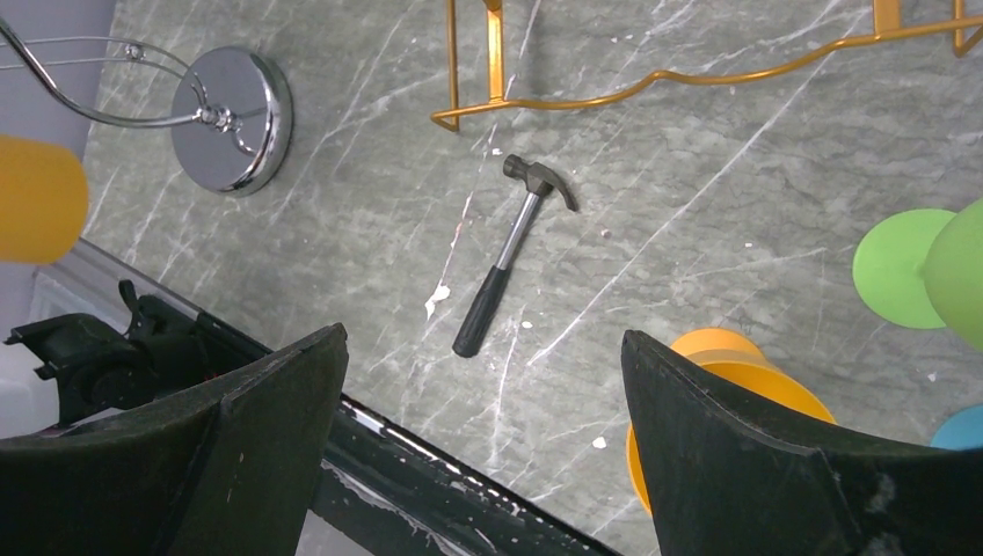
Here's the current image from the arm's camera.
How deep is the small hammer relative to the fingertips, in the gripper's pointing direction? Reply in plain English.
Moving straight along its axis, the tool tip reaches the level of the small hammer after 22.0 cm.
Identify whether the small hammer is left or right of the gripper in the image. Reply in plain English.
To bring the tool in line with the small hammer, nudge it right.
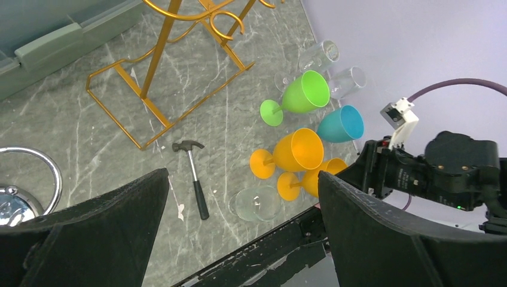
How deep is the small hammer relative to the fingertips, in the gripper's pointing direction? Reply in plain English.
Moving straight along its axis, the tool tip reaches the level of the small hammer after 25.4 cm.
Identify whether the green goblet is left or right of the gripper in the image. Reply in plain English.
To bring the tool in line with the green goblet, nudge it right.
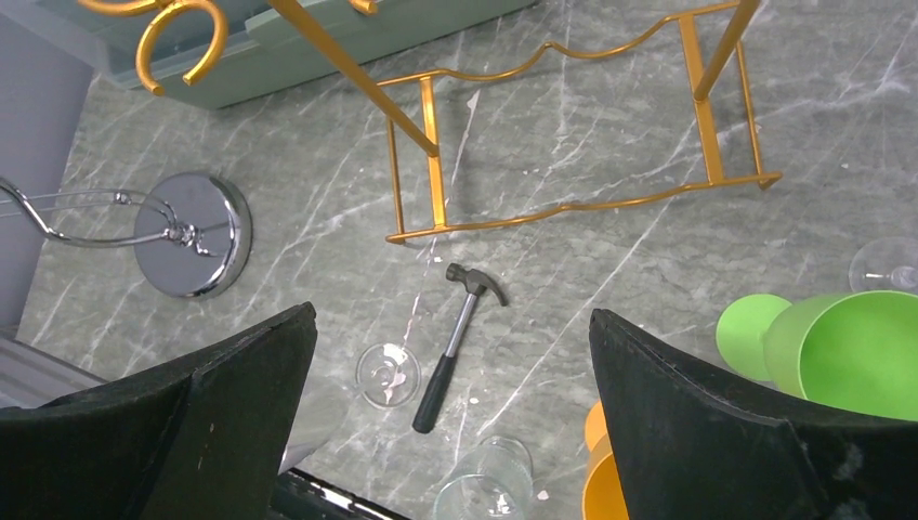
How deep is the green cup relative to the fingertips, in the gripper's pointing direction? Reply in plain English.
Moving straight along its axis, the tool tip reaches the level of the green cup after 8.1 cm.
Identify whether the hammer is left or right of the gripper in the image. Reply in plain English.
To bring the tool in line with the hammer, nudge it right.
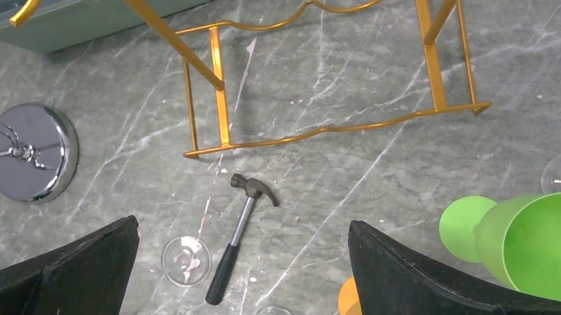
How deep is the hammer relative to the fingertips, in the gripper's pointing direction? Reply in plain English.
Moving straight along its axis, the tool tip reaches the level of the hammer after 19.9 cm.
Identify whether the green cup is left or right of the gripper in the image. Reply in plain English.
To bring the tool in line with the green cup, nudge it right.
